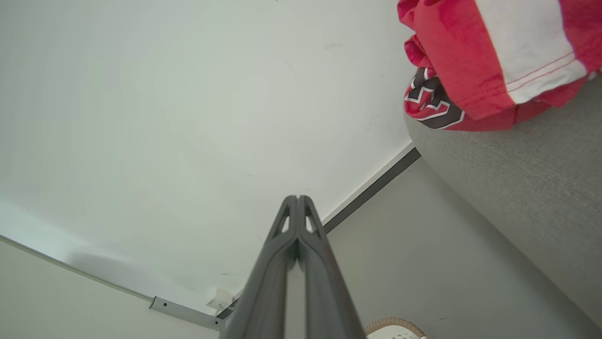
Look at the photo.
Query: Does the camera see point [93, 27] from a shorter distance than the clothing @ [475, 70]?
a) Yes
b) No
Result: b
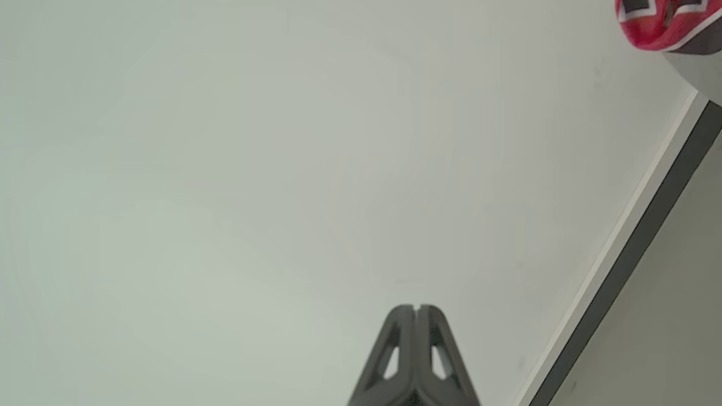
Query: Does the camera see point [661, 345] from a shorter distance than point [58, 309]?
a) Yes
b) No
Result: a
